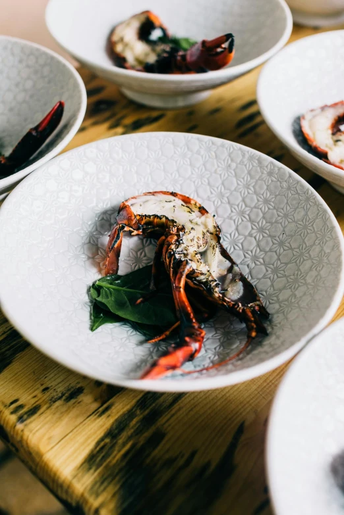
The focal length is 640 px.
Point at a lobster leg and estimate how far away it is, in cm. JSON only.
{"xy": [186, 333], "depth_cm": 40.4}
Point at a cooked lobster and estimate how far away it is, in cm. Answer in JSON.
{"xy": [187, 265], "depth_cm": 43.9}
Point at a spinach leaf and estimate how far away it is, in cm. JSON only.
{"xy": [131, 293], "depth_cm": 45.2}
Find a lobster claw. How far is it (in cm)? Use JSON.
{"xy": [169, 362], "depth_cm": 37.9}
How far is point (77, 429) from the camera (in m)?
0.401
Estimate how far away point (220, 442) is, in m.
0.398
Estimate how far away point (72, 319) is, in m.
0.430
